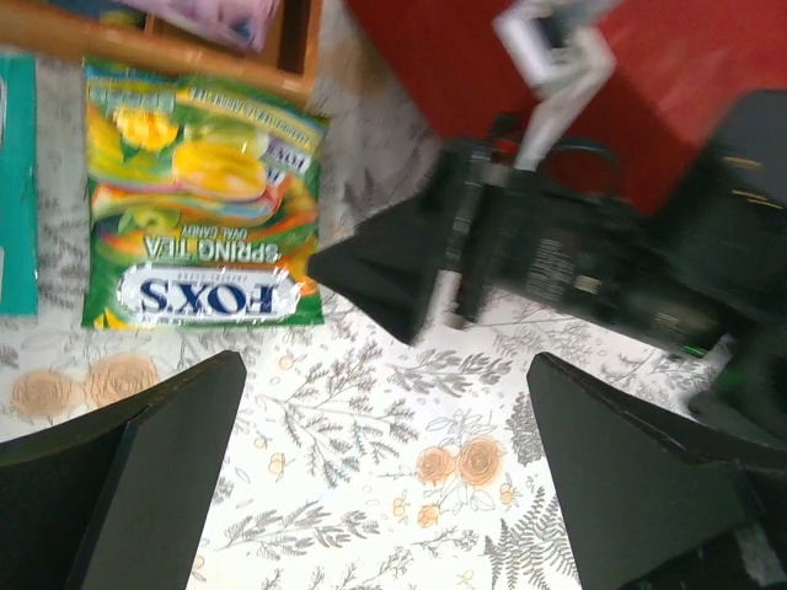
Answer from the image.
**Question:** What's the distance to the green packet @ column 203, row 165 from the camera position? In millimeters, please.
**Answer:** 273

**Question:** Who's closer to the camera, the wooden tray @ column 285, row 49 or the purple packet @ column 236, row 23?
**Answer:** purple packet

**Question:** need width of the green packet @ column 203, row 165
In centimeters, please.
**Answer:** 12.3

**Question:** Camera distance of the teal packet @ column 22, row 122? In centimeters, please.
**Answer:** 25.0

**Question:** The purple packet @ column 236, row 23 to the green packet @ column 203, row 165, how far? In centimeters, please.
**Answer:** 7.7

